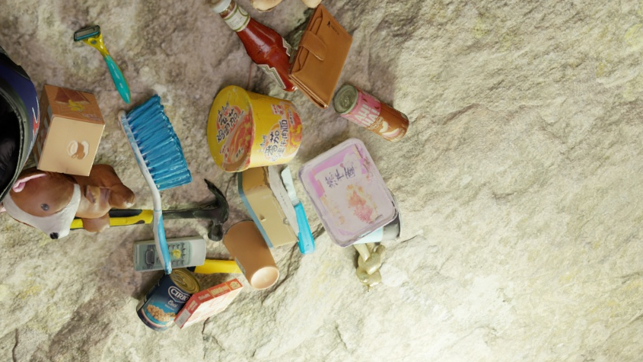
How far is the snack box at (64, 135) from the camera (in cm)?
102.9
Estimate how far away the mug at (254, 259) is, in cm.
130.6
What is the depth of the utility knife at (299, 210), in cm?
135.3
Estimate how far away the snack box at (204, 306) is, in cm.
134.9
